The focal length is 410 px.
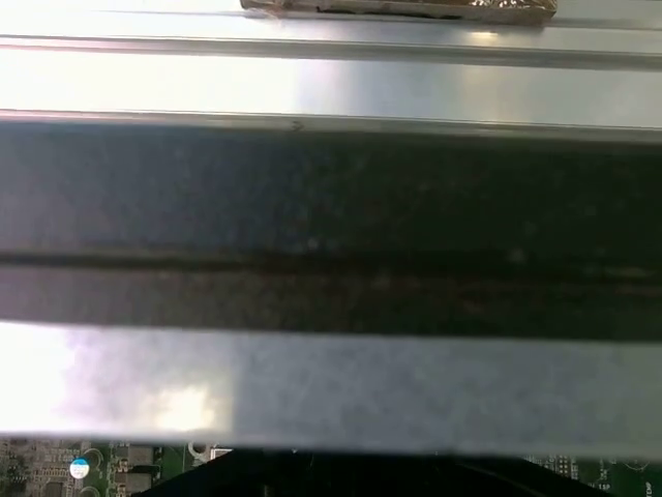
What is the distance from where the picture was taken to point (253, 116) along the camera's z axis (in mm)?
206

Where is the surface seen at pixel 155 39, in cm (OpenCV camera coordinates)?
(-8.9, -11.0, 20.9)

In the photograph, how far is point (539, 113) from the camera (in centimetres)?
20.6

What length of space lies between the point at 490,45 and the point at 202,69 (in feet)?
0.486

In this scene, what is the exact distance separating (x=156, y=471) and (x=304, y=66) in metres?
0.197

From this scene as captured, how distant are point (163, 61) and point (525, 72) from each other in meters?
0.185

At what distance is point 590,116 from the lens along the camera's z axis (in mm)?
205

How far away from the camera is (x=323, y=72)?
0.208 m

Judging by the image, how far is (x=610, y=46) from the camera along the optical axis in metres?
0.207

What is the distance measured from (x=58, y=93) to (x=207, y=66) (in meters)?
0.077

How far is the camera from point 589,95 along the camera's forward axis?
0.674 feet

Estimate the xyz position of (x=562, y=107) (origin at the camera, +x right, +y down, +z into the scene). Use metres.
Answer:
(0.118, -0.074, 0.205)

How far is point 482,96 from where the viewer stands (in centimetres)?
20.7

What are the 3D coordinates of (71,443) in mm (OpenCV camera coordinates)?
(-105, 78, 167)

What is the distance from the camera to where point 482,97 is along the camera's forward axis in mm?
207

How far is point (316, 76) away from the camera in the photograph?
20.8 cm

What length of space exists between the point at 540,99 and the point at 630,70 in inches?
1.90

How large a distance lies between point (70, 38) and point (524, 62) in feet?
0.766
